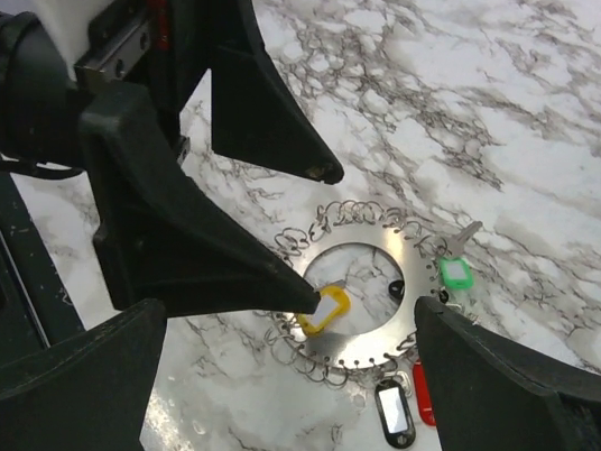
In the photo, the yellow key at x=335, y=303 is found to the right of the gripper.
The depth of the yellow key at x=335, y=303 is 363 mm.
